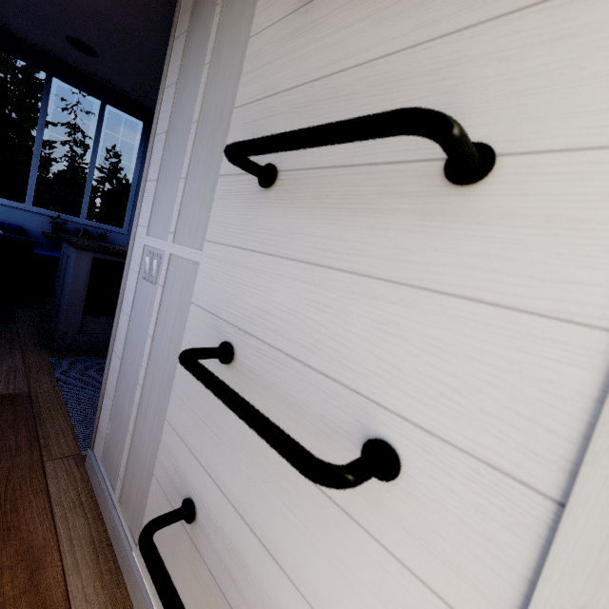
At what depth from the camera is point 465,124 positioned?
0.50 metres

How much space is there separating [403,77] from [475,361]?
54 cm

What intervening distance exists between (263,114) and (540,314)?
2.83ft

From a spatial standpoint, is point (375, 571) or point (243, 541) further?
point (243, 541)

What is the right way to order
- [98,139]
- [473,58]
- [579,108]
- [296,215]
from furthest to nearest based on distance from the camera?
1. [98,139]
2. [296,215]
3. [473,58]
4. [579,108]

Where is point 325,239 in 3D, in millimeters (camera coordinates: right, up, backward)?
(48, 145, -676)

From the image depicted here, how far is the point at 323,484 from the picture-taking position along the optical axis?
0.44m

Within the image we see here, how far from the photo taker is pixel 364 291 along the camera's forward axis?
1.95 feet

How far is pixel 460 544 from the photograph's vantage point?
0.44 meters

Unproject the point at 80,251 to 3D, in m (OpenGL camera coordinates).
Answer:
(-2.09, 0.49, -2.84)

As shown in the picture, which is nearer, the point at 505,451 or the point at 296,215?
the point at 505,451

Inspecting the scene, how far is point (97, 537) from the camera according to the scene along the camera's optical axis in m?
1.30

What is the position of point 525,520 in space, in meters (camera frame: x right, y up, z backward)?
(0.29, -0.28, -0.40)

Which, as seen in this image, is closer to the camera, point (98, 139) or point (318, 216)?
point (318, 216)

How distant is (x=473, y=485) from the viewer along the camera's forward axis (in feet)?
1.44

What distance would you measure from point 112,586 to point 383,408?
4.45 ft

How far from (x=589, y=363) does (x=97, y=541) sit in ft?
5.84

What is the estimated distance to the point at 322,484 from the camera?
436mm

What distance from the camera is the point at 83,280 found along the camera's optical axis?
2908 millimetres

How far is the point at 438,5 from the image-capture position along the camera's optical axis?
0.55 meters

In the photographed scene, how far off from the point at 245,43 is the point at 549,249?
1.12m

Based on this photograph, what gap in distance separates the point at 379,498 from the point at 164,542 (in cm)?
91

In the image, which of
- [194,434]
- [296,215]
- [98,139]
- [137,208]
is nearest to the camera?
[296,215]
